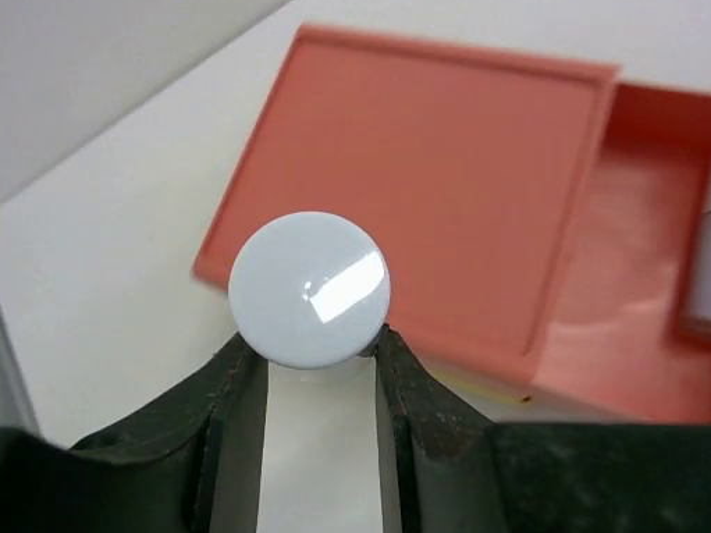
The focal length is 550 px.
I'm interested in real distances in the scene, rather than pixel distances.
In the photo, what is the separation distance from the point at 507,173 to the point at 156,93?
0.421 metres

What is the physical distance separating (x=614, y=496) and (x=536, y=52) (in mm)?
522

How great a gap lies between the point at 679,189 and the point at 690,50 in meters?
0.186

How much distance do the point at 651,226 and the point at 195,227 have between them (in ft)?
1.231

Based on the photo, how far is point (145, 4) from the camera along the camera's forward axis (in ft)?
1.608

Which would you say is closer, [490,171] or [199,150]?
[490,171]

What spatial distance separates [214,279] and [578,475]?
306 millimetres

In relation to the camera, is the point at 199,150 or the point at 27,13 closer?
the point at 27,13

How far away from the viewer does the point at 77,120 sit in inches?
21.38

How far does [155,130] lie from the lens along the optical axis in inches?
21.95

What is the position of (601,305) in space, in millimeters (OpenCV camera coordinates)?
(151, 24, 333)

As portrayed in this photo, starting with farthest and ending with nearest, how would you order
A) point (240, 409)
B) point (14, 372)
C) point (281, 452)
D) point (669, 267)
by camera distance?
point (14, 372)
point (281, 452)
point (669, 267)
point (240, 409)

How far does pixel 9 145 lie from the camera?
521mm

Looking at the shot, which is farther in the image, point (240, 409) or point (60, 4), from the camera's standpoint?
point (60, 4)

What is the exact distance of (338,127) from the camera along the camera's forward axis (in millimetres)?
336

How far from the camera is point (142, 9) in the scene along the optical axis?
0.492 metres

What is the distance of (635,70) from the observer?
1.510 feet

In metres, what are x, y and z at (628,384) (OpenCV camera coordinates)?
(0.159, 0.069, 0.316)

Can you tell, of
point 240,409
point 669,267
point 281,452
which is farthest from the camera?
point 281,452

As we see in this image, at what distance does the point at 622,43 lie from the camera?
47.1 centimetres

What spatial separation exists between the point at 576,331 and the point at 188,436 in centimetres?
30.2

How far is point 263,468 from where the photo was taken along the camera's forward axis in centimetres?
42.3

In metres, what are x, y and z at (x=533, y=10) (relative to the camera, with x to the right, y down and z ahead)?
(0.164, -0.236, 0.502)
